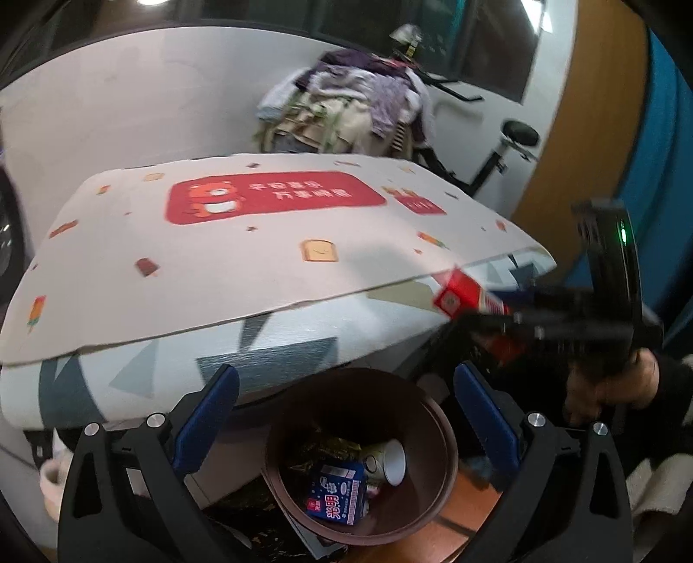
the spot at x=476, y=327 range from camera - 184 mm
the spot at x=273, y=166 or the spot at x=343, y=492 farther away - the spot at x=273, y=166
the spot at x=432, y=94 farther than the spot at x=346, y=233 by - 978 mm
